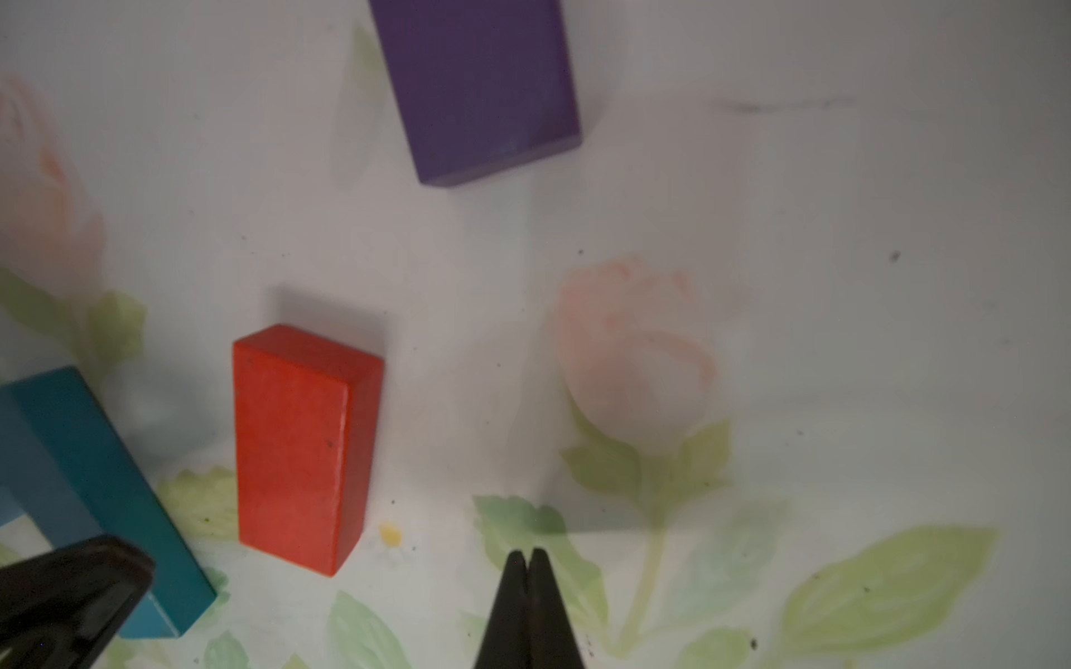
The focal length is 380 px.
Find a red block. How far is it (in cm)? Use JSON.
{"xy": [302, 446], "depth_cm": 8.9}
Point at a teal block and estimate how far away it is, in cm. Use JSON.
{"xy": [86, 493], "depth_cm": 10.9}
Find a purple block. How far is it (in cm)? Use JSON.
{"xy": [481, 86], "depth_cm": 5.9}
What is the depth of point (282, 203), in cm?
8.4
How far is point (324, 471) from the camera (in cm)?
9.0
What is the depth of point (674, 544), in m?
0.10
